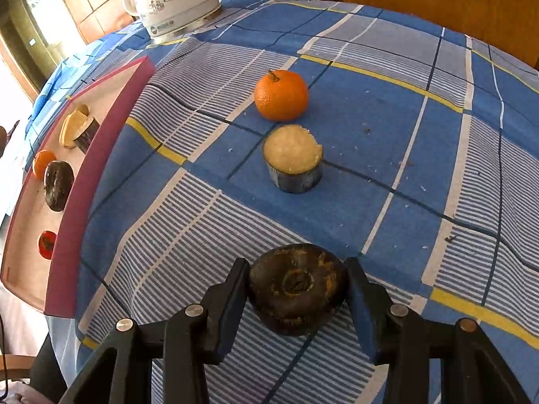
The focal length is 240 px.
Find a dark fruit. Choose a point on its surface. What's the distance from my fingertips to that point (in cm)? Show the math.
Where the fingertips would meet: at (297, 265), depth ≈ 12.9 cm
Dark fruit: at (296, 292), depth ≈ 9.5 cm
Forward = object depth − fingertip depth = 9.5 − 12.9 = -3.4 cm
Right of the fingertips ≈ -0.1 cm
Down from the fingertips ≈ 0.2 cm
Distance = √(forward² + right² + down²) = √((-3.4)² + (-0.1)² + 0.2²) = 3.4 cm
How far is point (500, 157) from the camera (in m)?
0.14
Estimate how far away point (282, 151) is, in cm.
13.0
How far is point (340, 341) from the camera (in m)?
0.10
